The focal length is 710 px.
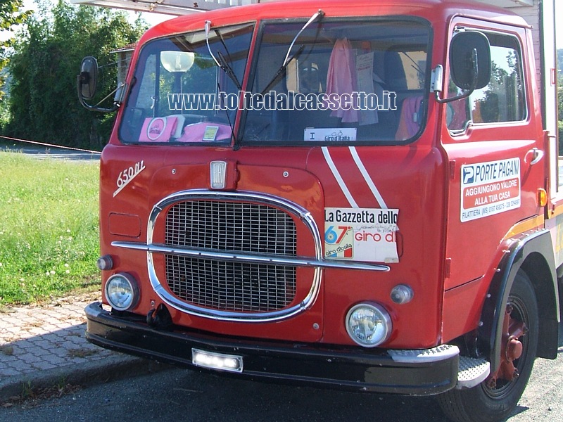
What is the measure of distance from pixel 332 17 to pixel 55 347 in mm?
3280

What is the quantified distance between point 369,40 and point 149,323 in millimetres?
2036

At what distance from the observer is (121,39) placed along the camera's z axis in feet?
136

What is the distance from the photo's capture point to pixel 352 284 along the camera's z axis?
369 cm

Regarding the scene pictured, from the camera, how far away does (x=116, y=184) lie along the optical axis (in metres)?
4.38

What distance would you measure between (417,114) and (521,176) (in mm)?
1066

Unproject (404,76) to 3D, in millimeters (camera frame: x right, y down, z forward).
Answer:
(677, -743, 3922)

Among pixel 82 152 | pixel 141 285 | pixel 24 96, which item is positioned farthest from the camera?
pixel 24 96

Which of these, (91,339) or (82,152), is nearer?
(91,339)

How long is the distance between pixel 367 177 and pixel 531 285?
1.68 metres

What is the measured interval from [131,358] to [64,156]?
26.9 meters

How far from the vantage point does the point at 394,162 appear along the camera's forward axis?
143 inches

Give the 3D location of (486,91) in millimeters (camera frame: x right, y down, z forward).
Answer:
(1237, -720, 4293)

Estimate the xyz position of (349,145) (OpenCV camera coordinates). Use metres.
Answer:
(0.36, -0.35, 3.81)

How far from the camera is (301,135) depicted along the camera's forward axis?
402 cm

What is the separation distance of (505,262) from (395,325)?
2.99 ft

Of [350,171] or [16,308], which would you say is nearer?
[350,171]

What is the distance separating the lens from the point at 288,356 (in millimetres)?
3688

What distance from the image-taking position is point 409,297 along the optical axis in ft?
11.8

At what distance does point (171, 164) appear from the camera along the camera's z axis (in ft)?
13.5

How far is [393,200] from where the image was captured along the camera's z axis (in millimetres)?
3594

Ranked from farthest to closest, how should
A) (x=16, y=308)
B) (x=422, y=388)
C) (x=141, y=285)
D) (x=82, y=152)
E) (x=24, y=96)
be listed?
1. (x=24, y=96)
2. (x=82, y=152)
3. (x=16, y=308)
4. (x=141, y=285)
5. (x=422, y=388)
